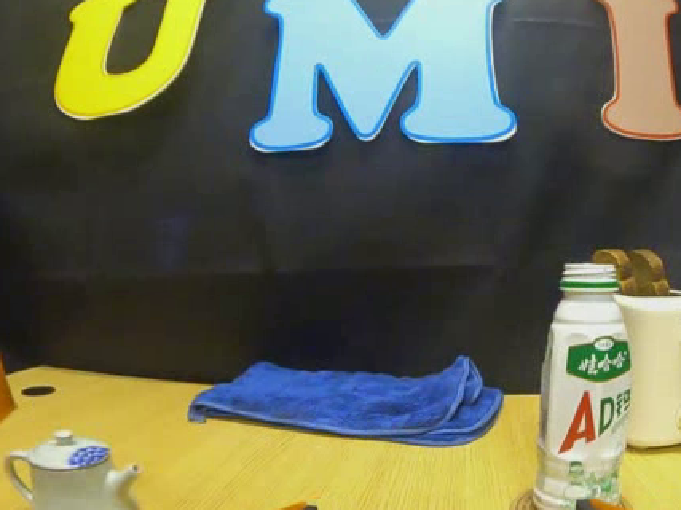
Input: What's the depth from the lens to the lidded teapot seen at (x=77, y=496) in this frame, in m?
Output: 0.257 metres
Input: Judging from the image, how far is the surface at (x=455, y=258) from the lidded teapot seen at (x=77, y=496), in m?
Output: 0.528 metres
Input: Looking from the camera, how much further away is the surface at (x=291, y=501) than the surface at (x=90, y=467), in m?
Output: 0.096 metres
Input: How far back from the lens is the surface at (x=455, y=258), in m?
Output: 0.643 metres
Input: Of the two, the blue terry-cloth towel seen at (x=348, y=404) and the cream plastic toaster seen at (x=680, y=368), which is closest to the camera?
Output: the cream plastic toaster
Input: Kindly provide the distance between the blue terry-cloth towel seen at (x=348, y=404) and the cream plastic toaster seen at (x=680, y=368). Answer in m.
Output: 0.350 metres
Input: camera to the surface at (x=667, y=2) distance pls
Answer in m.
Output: 0.596 metres
